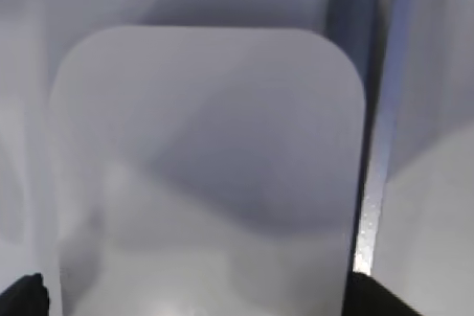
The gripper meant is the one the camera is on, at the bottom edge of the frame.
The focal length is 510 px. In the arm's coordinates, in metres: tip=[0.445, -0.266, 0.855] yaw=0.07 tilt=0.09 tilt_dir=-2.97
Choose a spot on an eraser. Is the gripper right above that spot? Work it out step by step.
Eraser: pixel (202, 206)
Spot straight below the gripper: (188, 305)
Offset right in the image ≈ 0.003 m
Offset up in the image ≈ 0.029 m
Image right, in the arm's axes = (cos(yaw), sin(yaw)) = (cos(0.07), sin(0.07)) = (0.998, 0.070)
Image up, in the arm's axes = (-sin(yaw), cos(yaw)) = (-0.070, 0.998)
Move = offset right · image right + offset up · image up = 0.003 · (0.998, 0.070) + 0.029 · (-0.070, 0.998) = (0.001, 0.029) m
New position = tip + move = (0.445, -0.266) + (0.001, 0.029) = (0.446, -0.237) m
Distance to move = √(0.001² + 0.029²) = 0.029 m
Lined up (within 0.02 m)? 0.029 ≥ 0.02, so no
